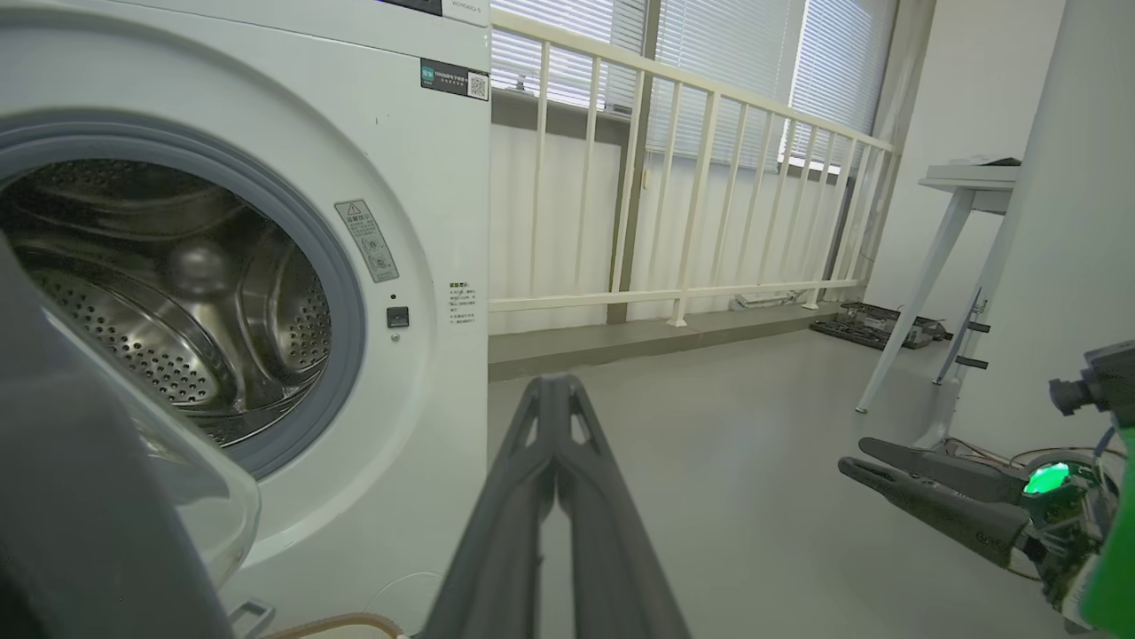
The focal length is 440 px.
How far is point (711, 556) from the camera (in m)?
0.76
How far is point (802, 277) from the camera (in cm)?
238.8
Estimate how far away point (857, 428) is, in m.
1.25
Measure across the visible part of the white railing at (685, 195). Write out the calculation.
Physical size ≈ 94.7 cm
Endpoints: (676, 325), (694, 73)
Apparent size = √((694 − 676)² + (325 − 73)²) = 253 px
